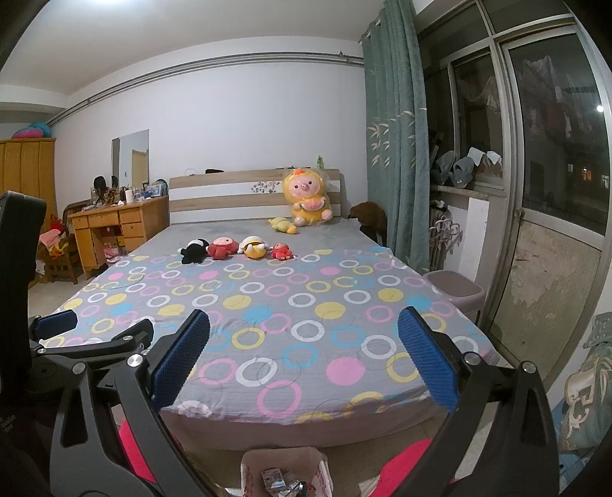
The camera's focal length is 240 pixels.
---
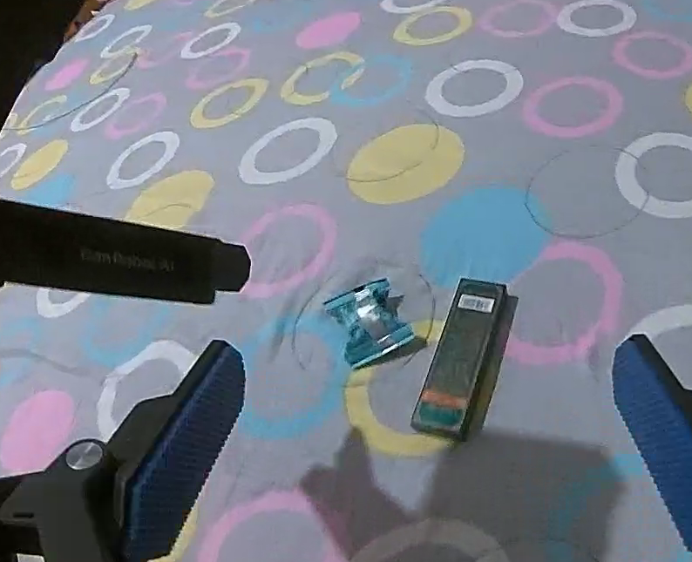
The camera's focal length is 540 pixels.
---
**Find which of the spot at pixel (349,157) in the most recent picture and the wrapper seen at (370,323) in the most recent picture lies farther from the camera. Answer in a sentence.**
Of the spot at pixel (349,157) in the most recent picture and the wrapper seen at (370,323) in the most recent picture, the one farther from the camera is the spot at pixel (349,157) in the most recent picture.

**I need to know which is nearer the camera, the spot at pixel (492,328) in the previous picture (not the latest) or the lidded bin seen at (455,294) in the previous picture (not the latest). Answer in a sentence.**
The spot at pixel (492,328) in the previous picture (not the latest) and the lidded bin seen at (455,294) in the previous picture (not the latest) differ in depth, and the closer of them is the lidded bin seen at (455,294) in the previous picture (not the latest).

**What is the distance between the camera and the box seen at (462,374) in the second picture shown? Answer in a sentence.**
The depth of the box seen at (462,374) in the second picture shown is 0.36 m.

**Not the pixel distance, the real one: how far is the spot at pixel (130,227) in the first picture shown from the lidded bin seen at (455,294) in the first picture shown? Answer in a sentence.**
Taking depth into account, the spot at pixel (130,227) in the first picture shown and the lidded bin seen at (455,294) in the first picture shown are 2.52 m apart.

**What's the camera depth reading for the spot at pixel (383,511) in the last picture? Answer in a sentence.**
Looking through the camera, the spot at pixel (383,511) in the last picture is about 0.33 m away.

